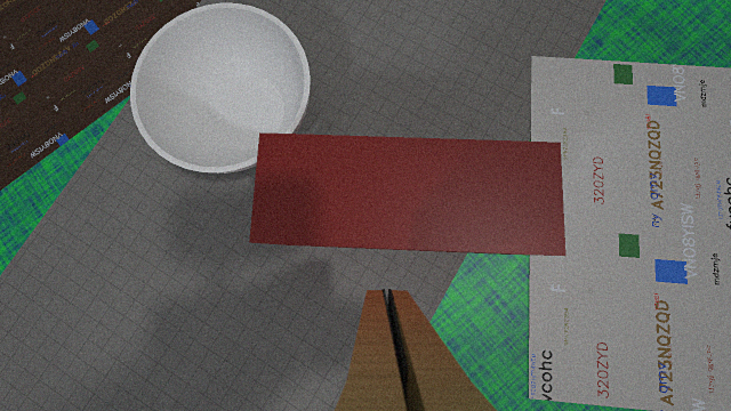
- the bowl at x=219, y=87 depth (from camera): 0.205 m
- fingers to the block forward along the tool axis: 0.038 m
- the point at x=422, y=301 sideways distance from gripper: 0.029 m to the right
